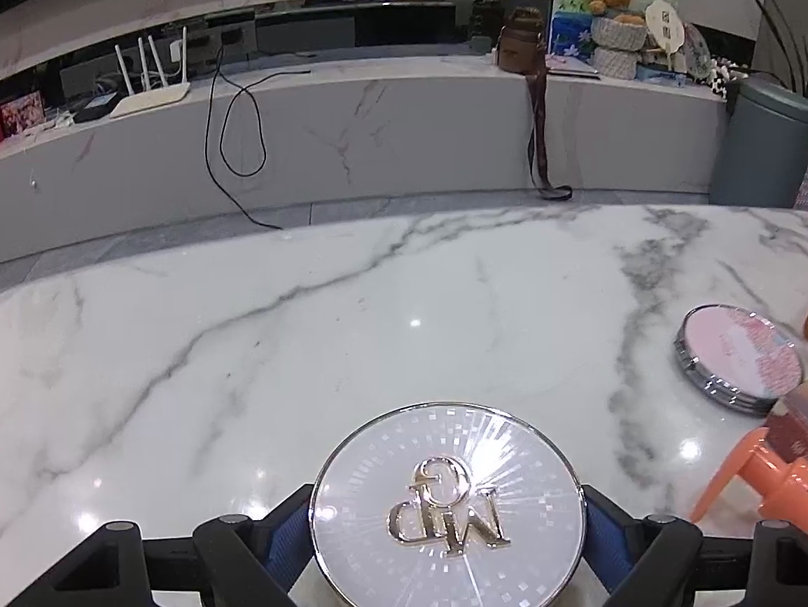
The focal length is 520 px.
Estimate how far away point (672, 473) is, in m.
0.20
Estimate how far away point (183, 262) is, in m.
0.29
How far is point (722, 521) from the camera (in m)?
0.18
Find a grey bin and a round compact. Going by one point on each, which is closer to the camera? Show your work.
Grey bin: pixel (762, 162), depth ≈ 110.3 cm
Round compact: pixel (447, 516), depth ≈ 12.6 cm
Compare the depths: 12.6 < 110.3
Closer: round compact
